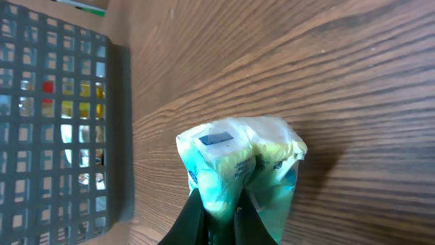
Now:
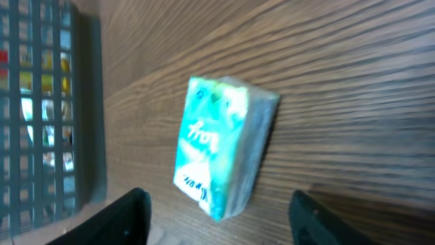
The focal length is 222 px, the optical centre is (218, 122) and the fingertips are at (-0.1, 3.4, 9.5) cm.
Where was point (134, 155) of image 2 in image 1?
[160, 176]
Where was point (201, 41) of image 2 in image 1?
[224, 70]
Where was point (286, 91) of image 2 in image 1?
[306, 118]
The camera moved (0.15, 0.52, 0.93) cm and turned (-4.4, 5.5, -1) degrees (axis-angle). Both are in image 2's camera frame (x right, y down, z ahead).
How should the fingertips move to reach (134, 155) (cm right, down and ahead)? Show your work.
In image 1: (160, 176)
Lens distortion: small
Without the rotation = (160, 176) rotated by (4.4, -5.5, 1) degrees = (137, 158)
Shift in x = 137 − 134 = 3 px, too small to triangulate
Depth ≈ 27.0 cm
Right of the camera = (x − centre x) × depth / focal length = (134 − 218) × 27.0 / 222 = -10.2 cm
Down from the camera = (y − centre y) × depth / focal length = (155 − 122) × 27.0 / 222 = 4.0 cm
Offset = (right, down, depth) − fingertips = (-10.2, 4.0, 27.0) − (-0.1, 3.4, 9.5) = (-10.1, 0.6, 17.5) cm
Between the fingers? no
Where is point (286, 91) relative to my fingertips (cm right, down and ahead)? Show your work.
In image 1: (306, 118)
Lens distortion: small
Without the rotation = (306, 118) rotated by (4.4, -5.5, 1) degrees = (283, 103)
Shift in y = 103 − 91 = 12 px
Pixels from centre = 103 − 122 = -19 px
Depth = (focal length × move down − pixels from centre × move ahead) / shift = (222 × 0.52 − (-19) × 0.93) / 12 = (115.44 − (-17.67)) / 12 = 133.11 / 12 = 11.1 cm
Right of the camera = (x − centre x) × depth / focal length = (286 − 218) × 11.1 / 222 = 3.4 cm
Down from the camera = (y − centre y) × depth / focal length = (91 − 122) × 11.1 / 222 = -1.5 cm
Offset = (right, down, depth) − fingertips = (3.4, -1.5, 11.1) − (-0.1, 3.4, 9.5) = (3.5, -4.9, 1.6) cm
Between the fingers? no
